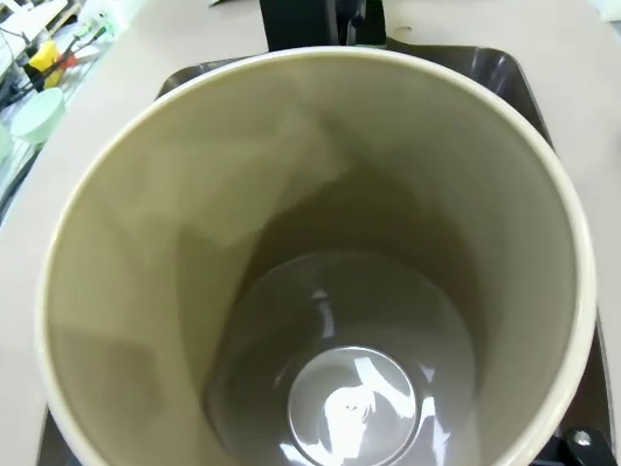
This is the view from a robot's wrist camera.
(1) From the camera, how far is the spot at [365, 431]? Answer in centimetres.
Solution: 14.2 centimetres.
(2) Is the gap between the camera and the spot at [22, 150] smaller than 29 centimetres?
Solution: No.
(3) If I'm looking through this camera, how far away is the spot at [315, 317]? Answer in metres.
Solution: 0.163 metres.
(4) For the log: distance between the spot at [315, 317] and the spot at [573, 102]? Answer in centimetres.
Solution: 27.3 centimetres.
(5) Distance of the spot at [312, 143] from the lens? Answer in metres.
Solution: 0.130 metres.
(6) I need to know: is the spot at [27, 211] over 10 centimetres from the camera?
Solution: Yes.
